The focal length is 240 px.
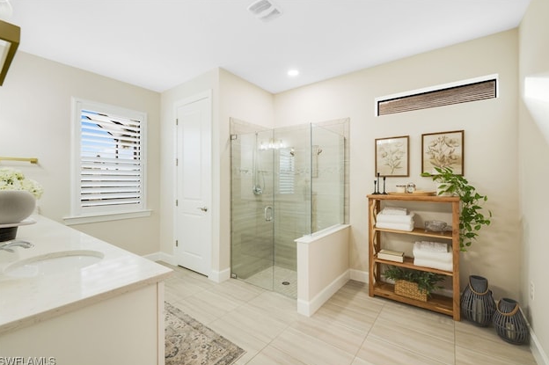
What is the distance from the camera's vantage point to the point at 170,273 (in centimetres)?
103

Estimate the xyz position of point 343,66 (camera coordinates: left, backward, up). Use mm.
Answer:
(-876, -3040, 1470)

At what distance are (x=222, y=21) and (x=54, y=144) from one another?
8.23 feet

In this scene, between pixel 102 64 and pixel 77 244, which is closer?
pixel 77 244

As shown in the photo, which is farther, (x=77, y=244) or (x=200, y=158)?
(x=200, y=158)

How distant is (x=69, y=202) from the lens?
303 centimetres

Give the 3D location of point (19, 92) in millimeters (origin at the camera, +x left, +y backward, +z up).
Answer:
(2814, -2677, 991)

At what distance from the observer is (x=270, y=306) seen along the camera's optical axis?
2.50 metres

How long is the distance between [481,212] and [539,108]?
3.54 ft

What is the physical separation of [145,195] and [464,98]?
4.36m

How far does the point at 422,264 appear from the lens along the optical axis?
2389 mm

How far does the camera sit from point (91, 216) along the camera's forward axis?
3184mm

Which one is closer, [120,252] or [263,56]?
[120,252]

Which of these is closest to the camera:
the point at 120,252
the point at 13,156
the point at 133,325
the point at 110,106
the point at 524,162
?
the point at 133,325

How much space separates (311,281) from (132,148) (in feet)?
10.4

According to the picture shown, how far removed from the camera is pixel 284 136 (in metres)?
3.01

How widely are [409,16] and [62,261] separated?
122 inches

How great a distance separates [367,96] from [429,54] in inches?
29.7

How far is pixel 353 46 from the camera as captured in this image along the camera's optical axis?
260cm

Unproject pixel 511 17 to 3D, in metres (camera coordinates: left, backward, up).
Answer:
(-2.11, -2.13, 1.47)

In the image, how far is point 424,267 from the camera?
238 centimetres

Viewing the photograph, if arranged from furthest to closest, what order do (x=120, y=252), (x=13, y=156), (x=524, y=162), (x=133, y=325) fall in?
(x=13, y=156) → (x=524, y=162) → (x=120, y=252) → (x=133, y=325)

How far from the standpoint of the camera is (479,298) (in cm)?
211
